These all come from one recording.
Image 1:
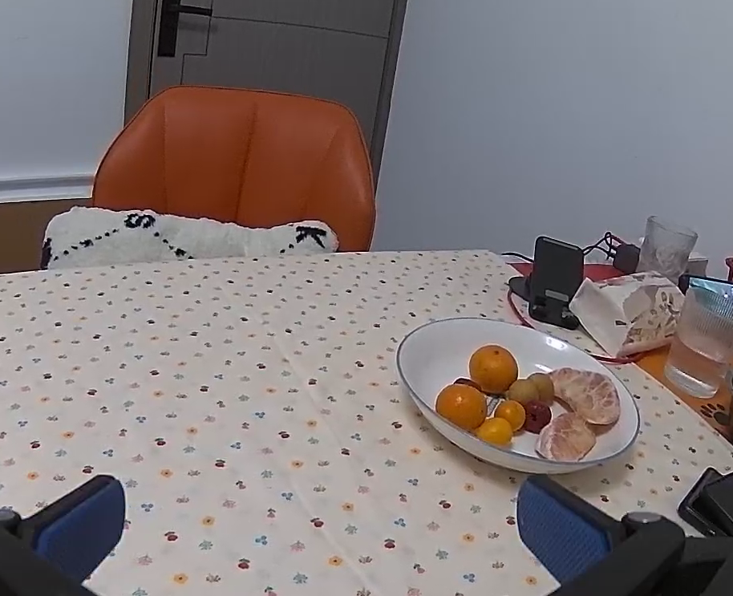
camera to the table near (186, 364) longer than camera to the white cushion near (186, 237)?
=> no
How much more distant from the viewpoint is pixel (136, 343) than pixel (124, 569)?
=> 21.4 cm
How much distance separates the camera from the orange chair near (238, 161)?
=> 101.6 cm
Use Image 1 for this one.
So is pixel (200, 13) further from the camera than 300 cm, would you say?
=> no
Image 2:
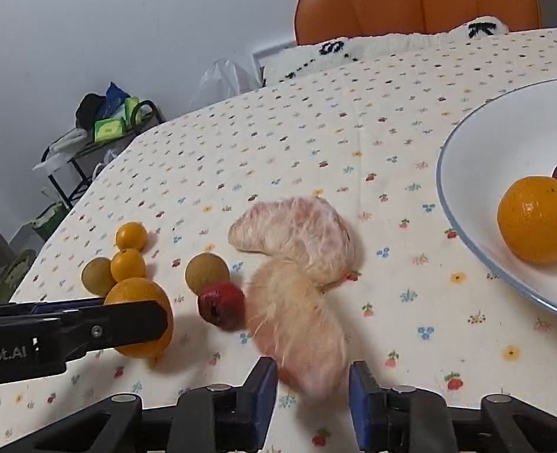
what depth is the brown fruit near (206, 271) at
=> 24.1 cm
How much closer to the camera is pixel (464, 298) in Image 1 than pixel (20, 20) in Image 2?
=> 101.5 cm
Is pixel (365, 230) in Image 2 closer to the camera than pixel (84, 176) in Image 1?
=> yes
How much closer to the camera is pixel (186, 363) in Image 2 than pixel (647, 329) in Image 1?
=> 40.4 cm
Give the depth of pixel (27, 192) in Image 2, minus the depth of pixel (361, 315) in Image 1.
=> 177.6 cm
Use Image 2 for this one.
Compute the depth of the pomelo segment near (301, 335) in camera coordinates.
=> 15.3 cm
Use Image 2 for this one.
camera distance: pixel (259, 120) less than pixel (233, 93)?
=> yes
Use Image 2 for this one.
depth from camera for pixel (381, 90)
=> 40.2 cm
